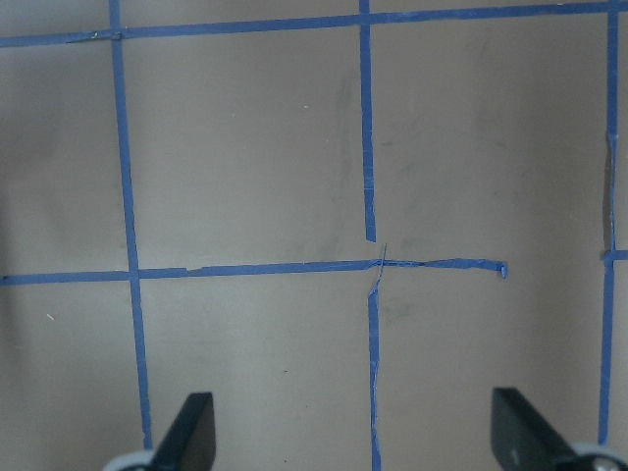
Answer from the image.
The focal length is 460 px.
sensor-to-surface at (322, 215) distance = 45.5 cm
depth at the surface at (474, 46) = 43.3 cm
depth to the surface at (74, 53) = 44.3 cm
the surface at (67, 99) distance from lens = 44.8 cm
the surface at (495, 293) camera depth = 45.9 cm
the surface at (482, 313) depth = 46.2 cm
the surface at (260, 223) distance from lens = 45.7 cm
real distance the surface at (474, 46) to the surface at (495, 293) = 24.2 cm
